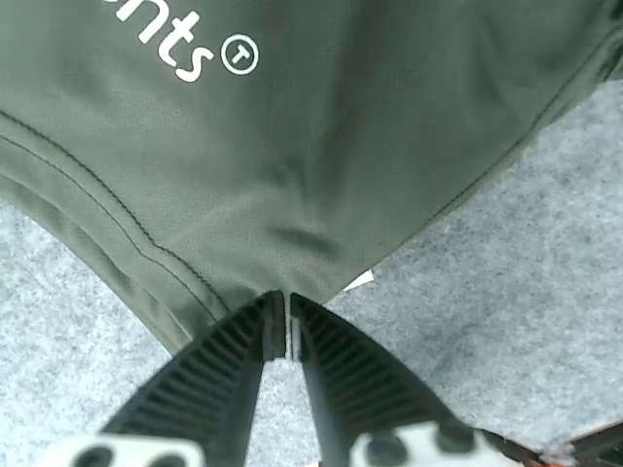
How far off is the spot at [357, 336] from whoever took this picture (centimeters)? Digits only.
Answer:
10.9
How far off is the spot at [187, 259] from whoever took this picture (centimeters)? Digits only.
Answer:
17.6
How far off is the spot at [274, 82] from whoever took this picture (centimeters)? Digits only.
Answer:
15.0
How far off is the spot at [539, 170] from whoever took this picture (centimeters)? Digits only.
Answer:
16.4
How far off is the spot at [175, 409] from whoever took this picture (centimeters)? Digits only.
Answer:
8.6
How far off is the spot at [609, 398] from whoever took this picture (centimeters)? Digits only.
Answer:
20.4
